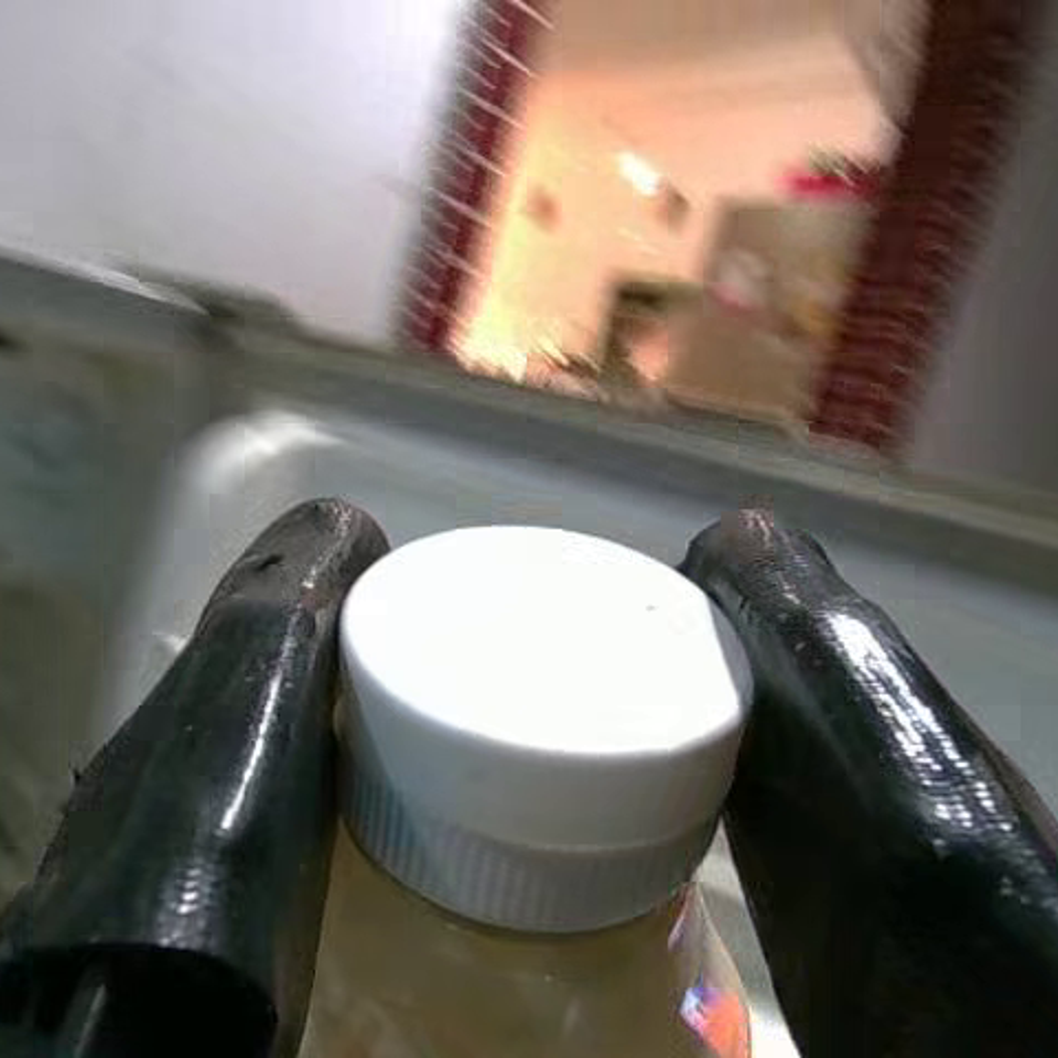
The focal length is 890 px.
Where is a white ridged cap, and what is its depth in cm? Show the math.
Location: (541, 717)
Edge pixels: (340, 725), (739, 733)
Apparent size = √((739 - 340)² + (733 - 725)²) = 399 px
True size ≈ 3.2 cm
Depth = focal length · true size / apparent size = 890 · 3.2 / 399 = 7.1 cm
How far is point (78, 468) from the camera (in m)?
0.46
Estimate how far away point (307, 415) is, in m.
0.35
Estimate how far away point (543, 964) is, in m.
0.07
